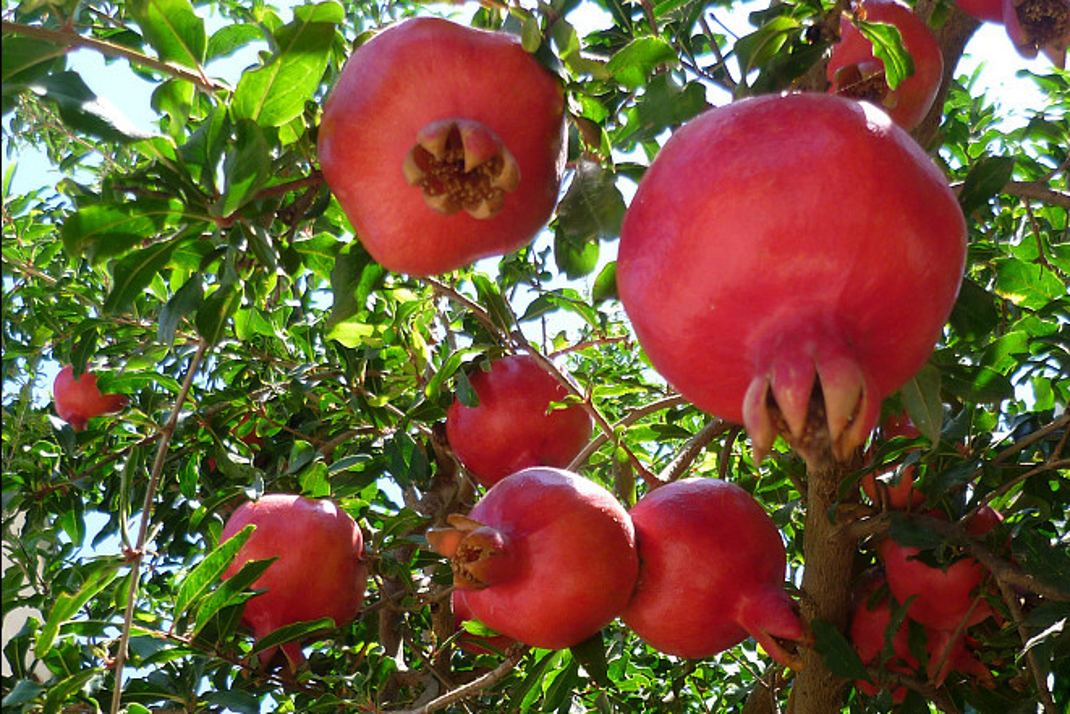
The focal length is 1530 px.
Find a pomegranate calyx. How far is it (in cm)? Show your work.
Location: (462, 167)
Edges: (411, 146), (513, 190)
Size in pixels = √((513 − 411)² + (190 − 146)²) = 111 px
Actual size ≈ 3.3 cm
Distance from the camera = focal length × actual size ÷ size in pixels = 1530 × 3.3 ÷ 111 = 45.5 cm
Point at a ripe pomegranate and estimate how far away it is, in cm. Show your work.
Location: (790, 266)
Edges: (761, 457), (803, 94)
Size in pixels = √((803 − 761)² + (457 − 94)²) = 365 px
Actual size ≈ 9.5 cm
Distance from the camera = focal length × actual size ÷ size in pixels = 1530 × 9.5 ÷ 365 = 39.8 cm
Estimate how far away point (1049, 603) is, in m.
0.551
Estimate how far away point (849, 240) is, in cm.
39.0
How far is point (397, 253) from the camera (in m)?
0.463
